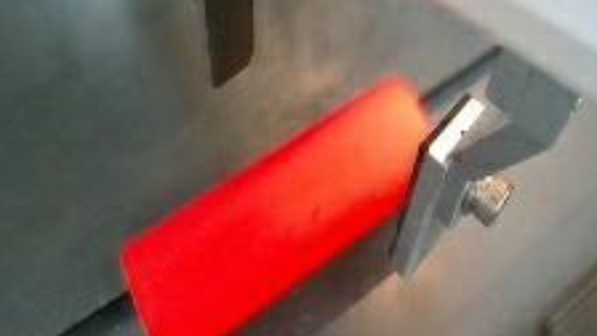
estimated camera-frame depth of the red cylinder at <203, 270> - 17.6 cm
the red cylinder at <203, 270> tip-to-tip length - 14.8 cm
